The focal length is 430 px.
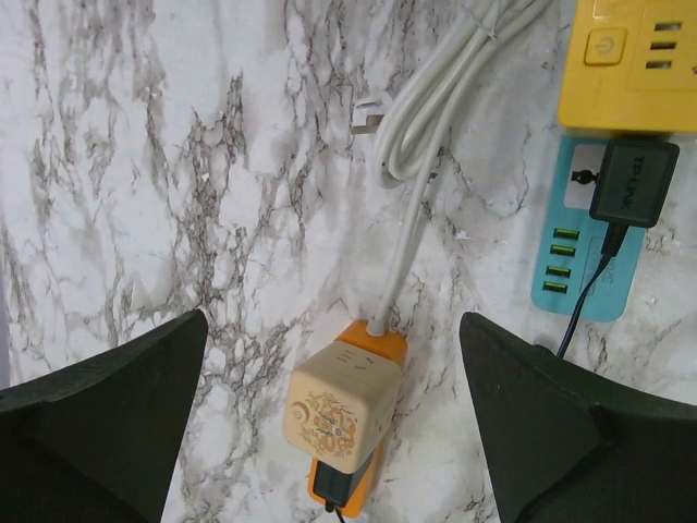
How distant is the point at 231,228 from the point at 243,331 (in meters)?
0.096

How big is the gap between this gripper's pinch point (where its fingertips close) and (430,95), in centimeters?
15.7

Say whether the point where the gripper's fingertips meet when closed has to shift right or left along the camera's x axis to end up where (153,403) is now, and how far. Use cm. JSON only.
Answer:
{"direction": "left", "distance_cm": 4.5}

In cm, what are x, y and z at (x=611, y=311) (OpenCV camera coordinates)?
(14.4, 2.5, 23.4)

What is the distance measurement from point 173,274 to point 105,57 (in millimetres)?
208

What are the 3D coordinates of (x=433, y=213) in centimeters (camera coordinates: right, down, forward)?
(5.6, -3.7, 29.4)

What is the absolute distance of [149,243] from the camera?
16.39 inches

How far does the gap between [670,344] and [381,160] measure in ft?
0.673

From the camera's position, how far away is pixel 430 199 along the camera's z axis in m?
0.293

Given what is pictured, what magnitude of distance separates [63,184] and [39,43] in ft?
0.452

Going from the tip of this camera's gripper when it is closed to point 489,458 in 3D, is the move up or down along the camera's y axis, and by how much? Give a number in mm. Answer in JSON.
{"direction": "down", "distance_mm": 35}

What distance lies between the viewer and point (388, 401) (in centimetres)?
27.5

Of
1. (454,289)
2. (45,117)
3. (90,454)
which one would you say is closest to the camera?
(90,454)

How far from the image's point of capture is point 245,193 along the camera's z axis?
1.167 ft

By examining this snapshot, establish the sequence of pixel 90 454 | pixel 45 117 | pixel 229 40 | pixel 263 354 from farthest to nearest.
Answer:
pixel 45 117 → pixel 263 354 → pixel 229 40 → pixel 90 454

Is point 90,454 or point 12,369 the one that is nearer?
point 90,454

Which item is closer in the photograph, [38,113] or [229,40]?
[229,40]

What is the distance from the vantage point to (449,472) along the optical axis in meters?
0.336

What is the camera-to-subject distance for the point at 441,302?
0.307m

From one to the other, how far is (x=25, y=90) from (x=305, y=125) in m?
0.341

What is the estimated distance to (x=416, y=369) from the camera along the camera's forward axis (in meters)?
0.328

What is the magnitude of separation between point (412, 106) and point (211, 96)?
0.626 feet

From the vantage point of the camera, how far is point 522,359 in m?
0.098

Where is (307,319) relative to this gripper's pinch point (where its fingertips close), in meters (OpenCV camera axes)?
(-0.031, 0.026, 0.209)

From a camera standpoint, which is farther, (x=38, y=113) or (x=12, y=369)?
(x=12, y=369)

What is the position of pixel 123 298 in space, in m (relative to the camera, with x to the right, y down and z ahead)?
(-0.243, 0.033, 0.451)

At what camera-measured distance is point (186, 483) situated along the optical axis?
480mm
